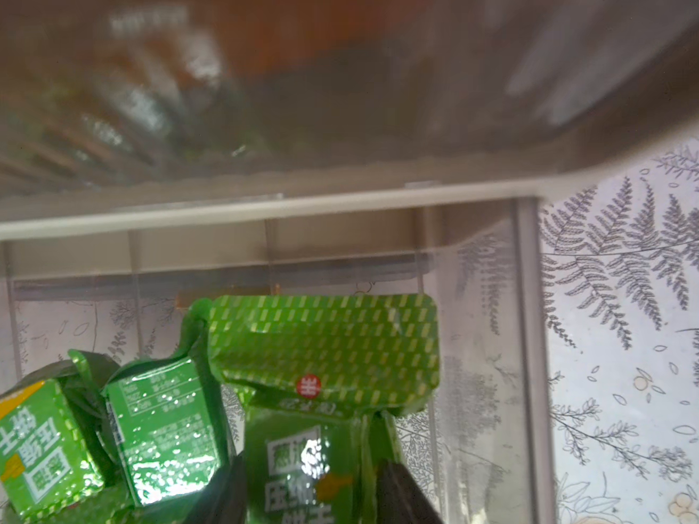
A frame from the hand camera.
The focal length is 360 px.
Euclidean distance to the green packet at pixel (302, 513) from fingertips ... 6mm.
